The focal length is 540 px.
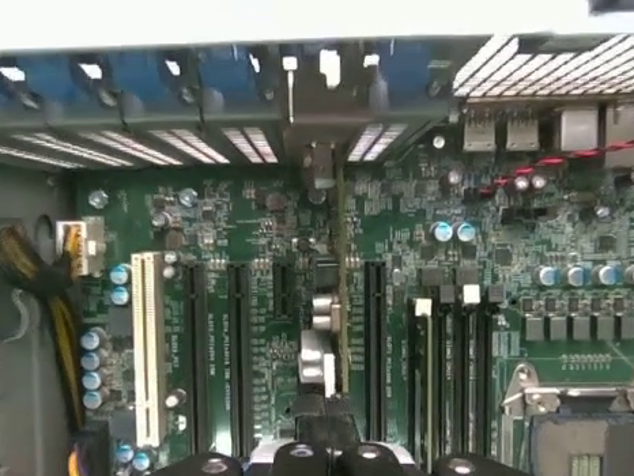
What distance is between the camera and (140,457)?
24.0 centimetres

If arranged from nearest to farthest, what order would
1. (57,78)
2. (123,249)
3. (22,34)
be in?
1. (22,34)
2. (57,78)
3. (123,249)

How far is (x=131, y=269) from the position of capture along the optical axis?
240 millimetres

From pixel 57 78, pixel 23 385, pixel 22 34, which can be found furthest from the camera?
pixel 23 385

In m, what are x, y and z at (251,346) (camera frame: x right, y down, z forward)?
(-0.030, 0.050, 0.244)

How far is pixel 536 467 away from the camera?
24.5 centimetres

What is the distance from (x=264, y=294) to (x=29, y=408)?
0.355 feet

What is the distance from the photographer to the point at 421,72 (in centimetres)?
12.5

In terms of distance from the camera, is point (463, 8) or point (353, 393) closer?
point (463, 8)

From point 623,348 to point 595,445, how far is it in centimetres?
4.6

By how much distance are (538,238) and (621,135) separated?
5.4 cm

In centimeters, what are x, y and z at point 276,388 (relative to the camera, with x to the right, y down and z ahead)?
(-1.9, 6.9, 24.5)

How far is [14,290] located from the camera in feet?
0.639

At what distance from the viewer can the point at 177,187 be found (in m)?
0.243

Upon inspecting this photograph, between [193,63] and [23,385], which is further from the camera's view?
[23,385]

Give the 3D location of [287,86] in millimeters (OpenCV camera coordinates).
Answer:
(-7, -37, 133)

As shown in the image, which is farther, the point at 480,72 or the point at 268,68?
the point at 480,72

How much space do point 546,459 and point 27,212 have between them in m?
0.250

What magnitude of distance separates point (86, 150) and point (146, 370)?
104 millimetres

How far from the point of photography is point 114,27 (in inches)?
3.64

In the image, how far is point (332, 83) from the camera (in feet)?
0.433

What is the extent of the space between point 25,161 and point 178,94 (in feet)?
0.314

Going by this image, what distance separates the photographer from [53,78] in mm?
121
